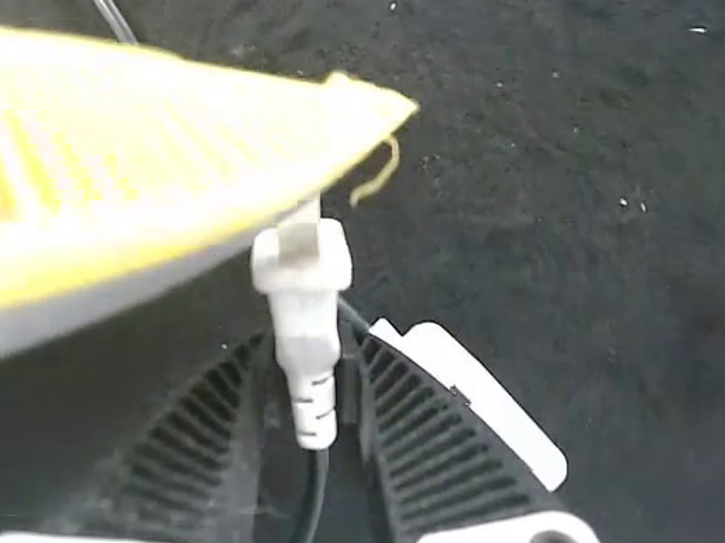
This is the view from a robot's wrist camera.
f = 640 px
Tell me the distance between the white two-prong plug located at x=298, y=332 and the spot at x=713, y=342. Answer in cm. Around 13.6 centimetres
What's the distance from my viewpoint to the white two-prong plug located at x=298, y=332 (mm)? Around 114 millimetres
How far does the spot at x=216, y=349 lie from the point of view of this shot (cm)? Around 16.1 centimetres
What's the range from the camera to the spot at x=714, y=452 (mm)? Around 185 millimetres
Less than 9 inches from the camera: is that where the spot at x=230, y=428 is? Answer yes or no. Yes
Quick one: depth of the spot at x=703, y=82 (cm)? Around 19.8 centimetres
